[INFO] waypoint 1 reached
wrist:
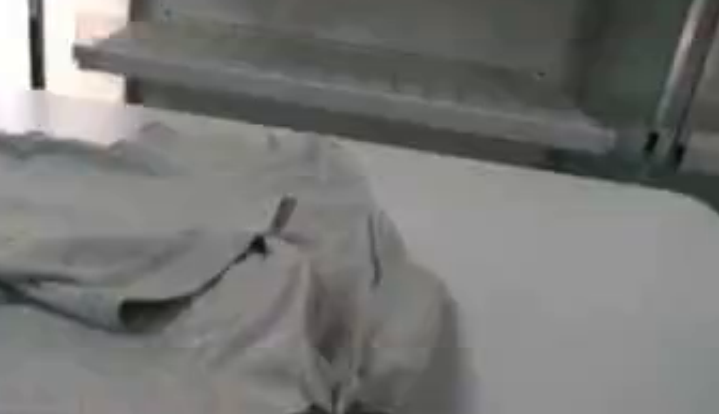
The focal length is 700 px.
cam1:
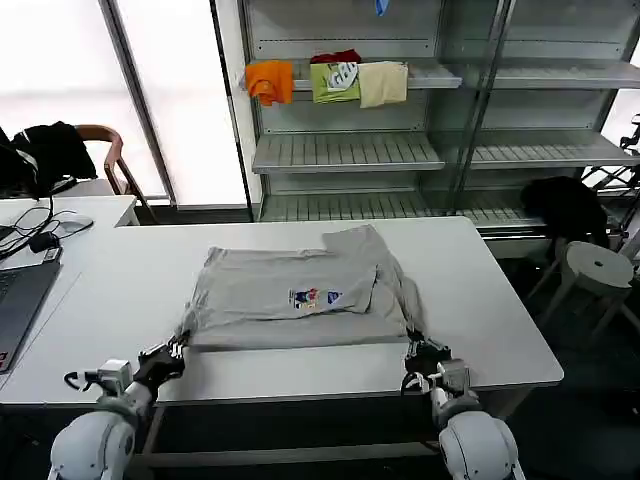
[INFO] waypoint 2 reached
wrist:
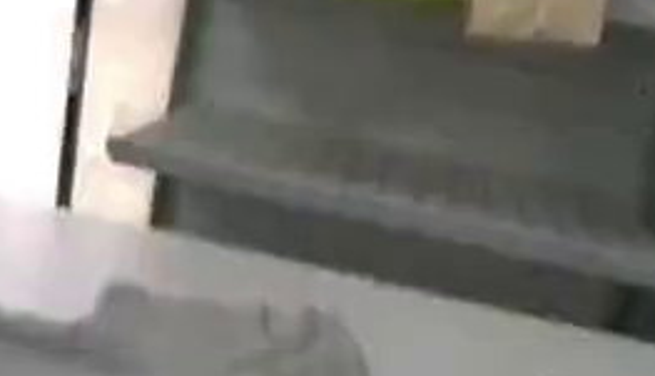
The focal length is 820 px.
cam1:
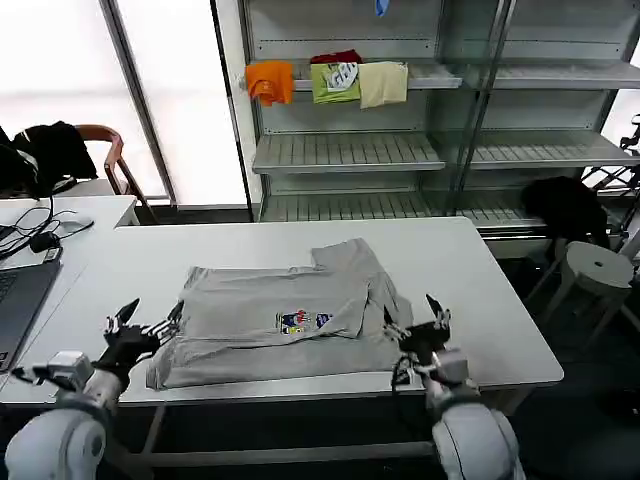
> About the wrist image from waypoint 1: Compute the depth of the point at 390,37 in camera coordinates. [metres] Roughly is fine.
Around 1.50 meters.
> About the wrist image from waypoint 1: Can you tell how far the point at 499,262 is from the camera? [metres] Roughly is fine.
I'd say 0.43 meters.
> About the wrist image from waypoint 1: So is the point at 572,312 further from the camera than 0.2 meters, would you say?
Yes
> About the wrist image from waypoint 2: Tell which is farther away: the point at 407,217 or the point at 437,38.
The point at 437,38, it's more distant.
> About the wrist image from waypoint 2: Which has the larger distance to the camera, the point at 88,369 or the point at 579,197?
Probably the point at 579,197.
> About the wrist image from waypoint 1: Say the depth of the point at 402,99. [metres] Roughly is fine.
About 1.16 meters from the camera.
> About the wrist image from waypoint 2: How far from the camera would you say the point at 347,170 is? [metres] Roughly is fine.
Maybe 1.33 meters.
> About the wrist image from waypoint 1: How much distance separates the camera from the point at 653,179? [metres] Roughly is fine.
It's 1.09 meters away.
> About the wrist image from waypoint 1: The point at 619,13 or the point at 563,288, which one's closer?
the point at 563,288
